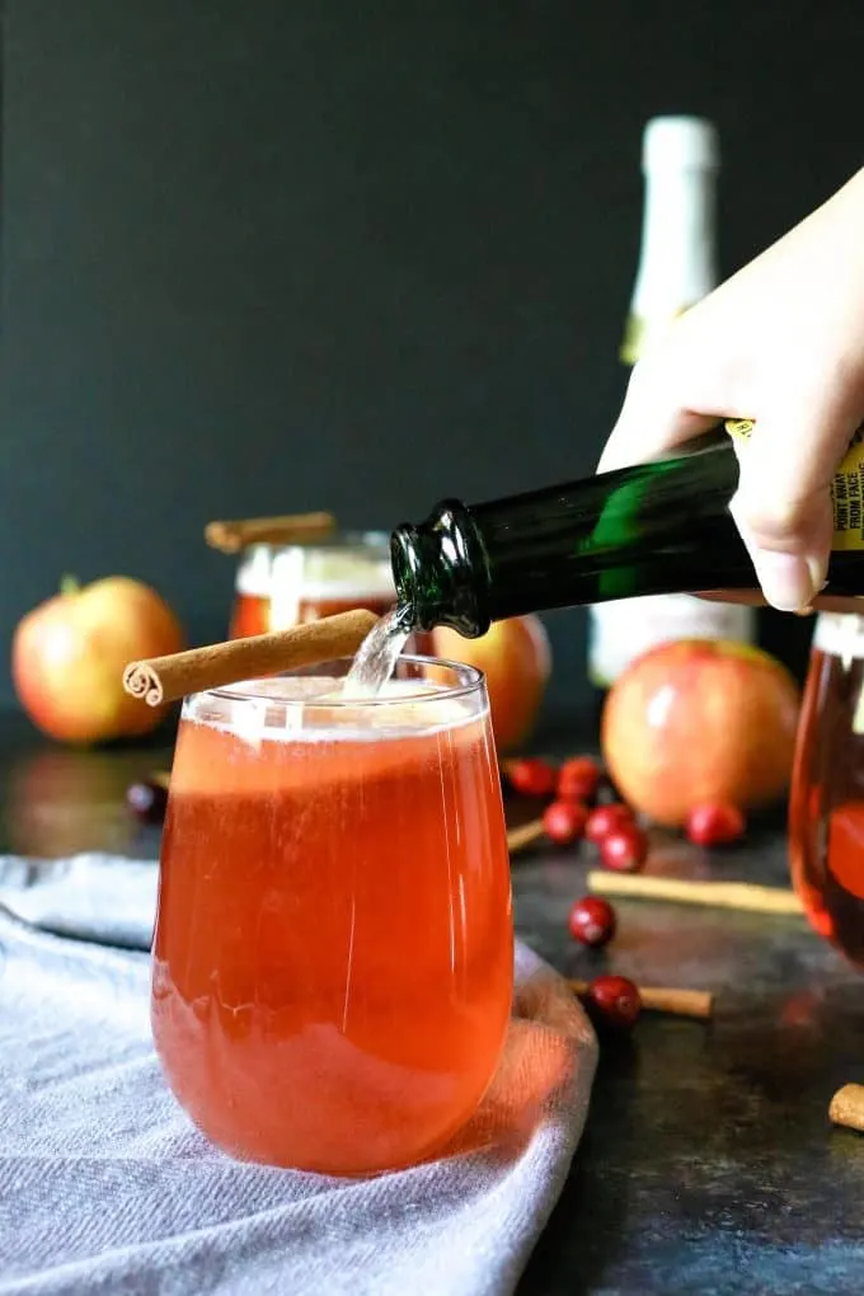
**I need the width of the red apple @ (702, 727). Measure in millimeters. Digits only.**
78

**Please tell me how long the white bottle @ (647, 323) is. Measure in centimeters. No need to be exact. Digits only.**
26

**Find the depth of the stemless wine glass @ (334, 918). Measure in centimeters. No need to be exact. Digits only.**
52

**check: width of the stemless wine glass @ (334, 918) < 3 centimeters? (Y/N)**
N

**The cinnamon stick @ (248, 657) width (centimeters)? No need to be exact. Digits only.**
1

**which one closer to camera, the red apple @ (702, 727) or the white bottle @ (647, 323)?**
red apple

